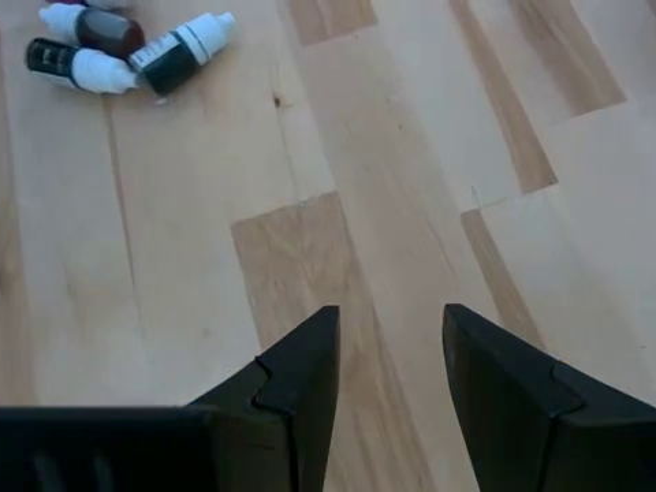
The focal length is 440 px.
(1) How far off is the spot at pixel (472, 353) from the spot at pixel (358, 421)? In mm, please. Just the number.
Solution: 91
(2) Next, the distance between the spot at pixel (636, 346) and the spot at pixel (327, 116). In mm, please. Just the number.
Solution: 154
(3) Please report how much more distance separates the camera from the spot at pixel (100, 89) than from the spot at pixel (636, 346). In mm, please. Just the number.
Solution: 44
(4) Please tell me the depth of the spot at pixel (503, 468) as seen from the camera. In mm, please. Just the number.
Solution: 71
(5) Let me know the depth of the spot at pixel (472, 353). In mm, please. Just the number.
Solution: 83
